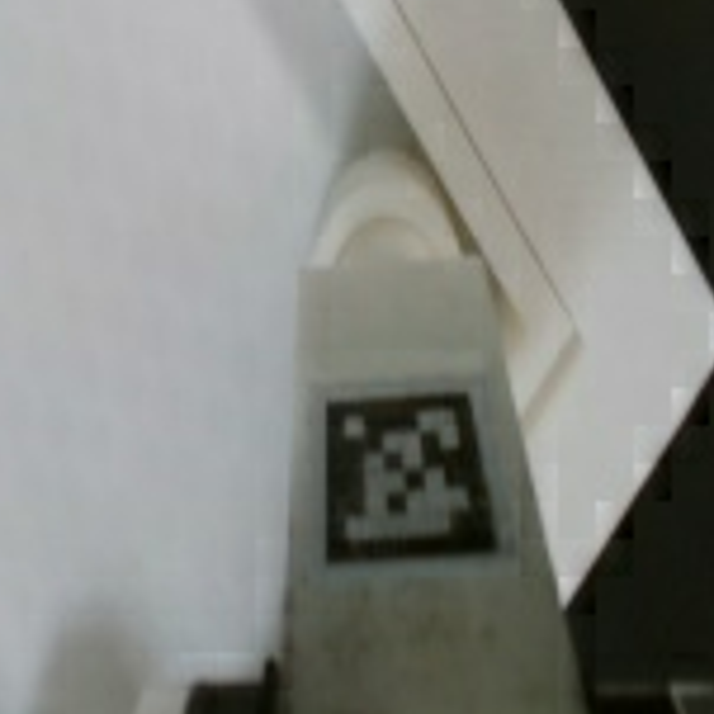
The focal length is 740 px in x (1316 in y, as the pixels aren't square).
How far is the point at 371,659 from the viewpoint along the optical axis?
7.1 cm

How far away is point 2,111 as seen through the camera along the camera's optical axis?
6.37 inches

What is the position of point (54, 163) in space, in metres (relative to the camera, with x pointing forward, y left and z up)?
(0.164, 0.065, 0.024)

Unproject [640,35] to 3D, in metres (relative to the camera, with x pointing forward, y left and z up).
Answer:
(0.159, -0.061, 0.039)

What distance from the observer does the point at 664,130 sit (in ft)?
0.53

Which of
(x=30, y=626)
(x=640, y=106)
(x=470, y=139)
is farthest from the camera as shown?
(x=30, y=626)

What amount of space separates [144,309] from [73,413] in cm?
2.2

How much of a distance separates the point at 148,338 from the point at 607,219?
9.9cm

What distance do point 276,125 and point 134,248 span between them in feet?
0.12

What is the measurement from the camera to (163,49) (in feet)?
0.52

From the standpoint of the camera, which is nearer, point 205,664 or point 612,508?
point 612,508

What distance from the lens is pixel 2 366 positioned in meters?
0.17

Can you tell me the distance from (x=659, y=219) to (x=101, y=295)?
0.385 ft

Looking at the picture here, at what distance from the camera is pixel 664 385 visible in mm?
143

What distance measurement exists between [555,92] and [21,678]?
145mm

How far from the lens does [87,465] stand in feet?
0.57

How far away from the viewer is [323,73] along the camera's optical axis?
0.524 ft

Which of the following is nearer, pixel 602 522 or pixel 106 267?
pixel 602 522

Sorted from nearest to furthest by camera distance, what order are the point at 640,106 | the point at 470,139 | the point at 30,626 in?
the point at 470,139
the point at 640,106
the point at 30,626

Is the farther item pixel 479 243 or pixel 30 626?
pixel 30 626

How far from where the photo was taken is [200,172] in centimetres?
16.4

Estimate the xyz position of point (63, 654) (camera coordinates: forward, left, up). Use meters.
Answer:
(0.182, 0.070, -0.040)

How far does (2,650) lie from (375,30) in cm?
12.4
